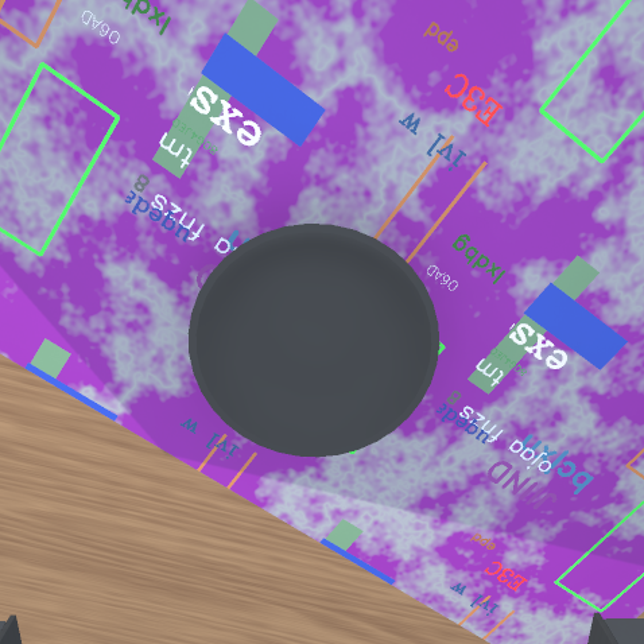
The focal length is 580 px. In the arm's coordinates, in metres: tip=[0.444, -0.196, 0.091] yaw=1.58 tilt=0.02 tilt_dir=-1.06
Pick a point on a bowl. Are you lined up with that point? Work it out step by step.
Bowl: at (313, 340)
Going straight down, the gripper lands at: (312, 363)
Gap right in the picture ≈ 0.000 m
Gap up in the picture ≈ 0.010 m
Picture right, in the arm's axes = (cos(yaw), sin(yaw)) = (cos(1.58), sin(1.58)) = (-0.009, 1.000)
Picture up, in the arm's axes = (-sin(yaw), cos(yaw)) = (-1.000, -0.009)
Move = gap right · picture right + gap up · picture up = 0.000 · (-0.009, 1.000) + 0.010 · (-1.000, -0.009) = (-0.010, 0.000) m
Goal = tip + move = (0.444, -0.196) + (-0.010, 0.000) = (0.434, -0.196) m
Length of the move = √((-0.010)² + 0.000²) = 0.010 m
Lined up (within 0.02 m)? 0.010 < 0.02, so yes
